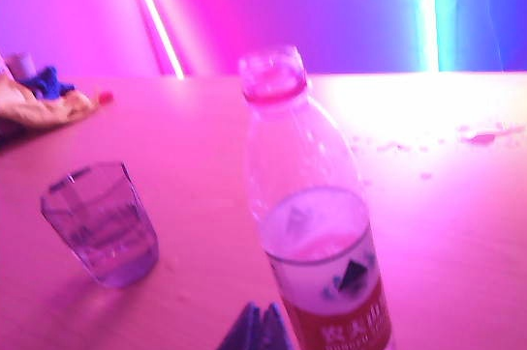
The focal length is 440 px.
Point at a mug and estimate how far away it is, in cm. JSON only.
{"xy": [101, 223], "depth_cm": 39.8}
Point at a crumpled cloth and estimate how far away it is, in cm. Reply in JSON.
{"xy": [28, 99], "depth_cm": 92.5}
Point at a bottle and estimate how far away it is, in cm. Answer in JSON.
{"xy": [319, 241], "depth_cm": 22.8}
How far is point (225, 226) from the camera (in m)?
0.491
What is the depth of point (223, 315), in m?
0.380
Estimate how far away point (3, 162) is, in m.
0.804
